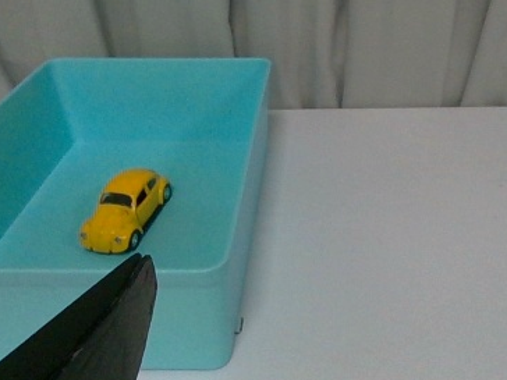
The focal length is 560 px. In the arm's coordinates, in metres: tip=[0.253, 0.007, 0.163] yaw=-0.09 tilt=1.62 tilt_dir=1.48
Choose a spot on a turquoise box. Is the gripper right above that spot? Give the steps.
Turquoise box: at (240, 219)
Where the gripper would land: below the picture
Gap right in the picture ≈ -0.056 m
Gap up in the picture ≈ 0.220 m
Picture right, in the arm's axes = (cos(yaw), sin(yaw)) = (cos(-0.09), sin(-0.09)) = (0.996, -0.090)
Picture up, in the arm's axes = (-sin(yaw), cos(yaw)) = (0.090, 0.996)
Move = gap right · picture right + gap up · picture up = -0.056 · (0.996, -0.090) + 0.220 · (0.090, 0.996) = (-0.036, 0.224) m
New position = tip + move = (0.253, 0.007) + (-0.036, 0.224) = (0.217, 0.231) m
Length of the move = √((-0.036)² + 0.224²) = 0.227 m
Lined up (within 0.02 m)? 0.227 ≥ 0.02, so no
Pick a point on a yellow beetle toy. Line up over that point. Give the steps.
Yellow beetle toy: at (127, 209)
Where the gripper would land: below the picture
Gap right in the picture ≈ -0.159 m
Gap up in the picture ≈ 0.295 m
Picture right, in the arm's axes = (cos(yaw), sin(yaw)) = (cos(-0.09), sin(-0.09)) = (0.996, -0.090)
Picture up, in the arm's axes = (-sin(yaw), cos(yaw)) = (0.090, 0.996)
Move = gap right · picture right + gap up · picture up = -0.159 · (0.996, -0.090) + 0.295 · (0.090, 0.996) = (-0.132, 0.308) m
New position = tip + move = (0.253, 0.007) + (-0.132, 0.308) = (0.121, 0.315) m
Length of the move = √((-0.132)² + 0.308²) = 0.335 m
Lined up before moving (within 0.02 m)? 0.335 ≥ 0.02, so no
